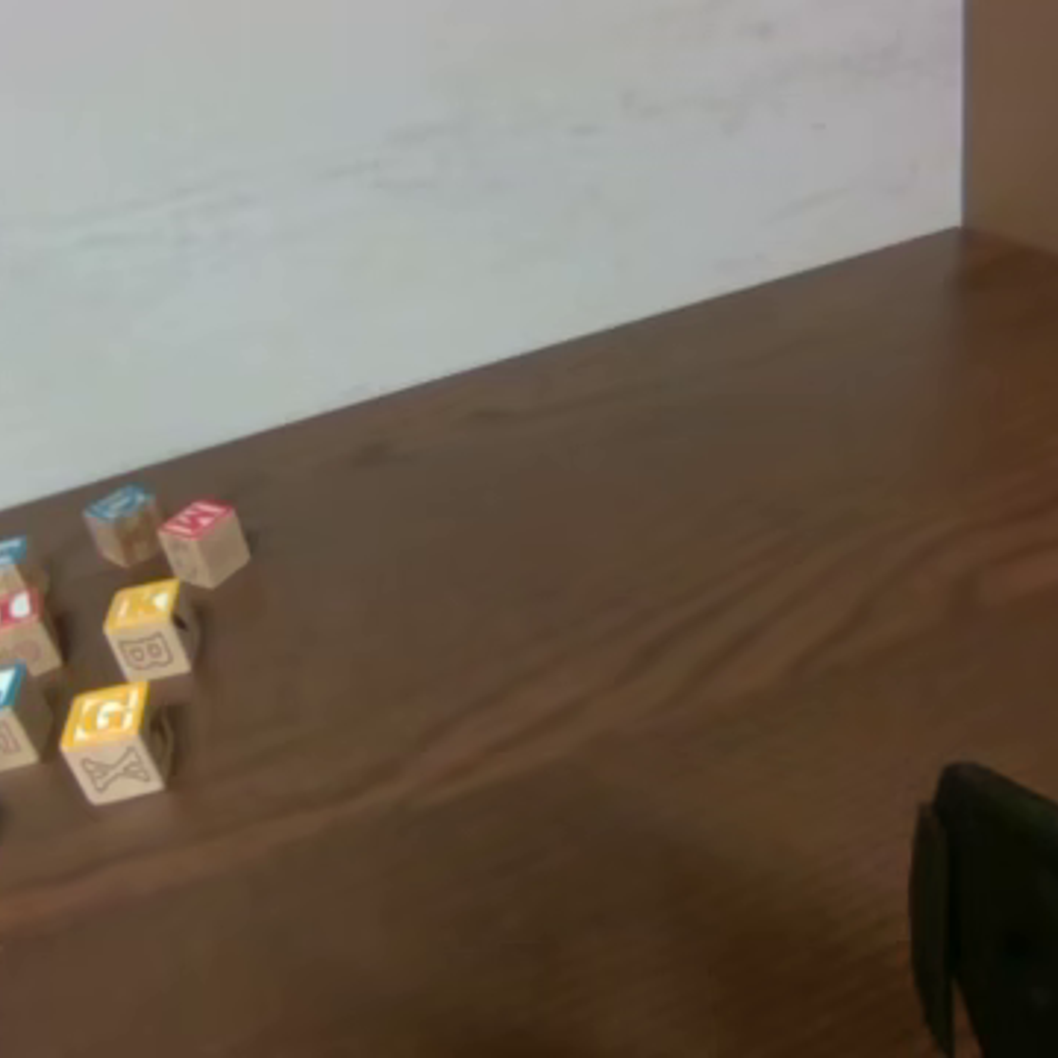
the yellow-faced cube seen at (116, 739) width across (centimetres) = 4
the yellow-faced cube seen at (116, 739) camera distance (centimetres) = 35
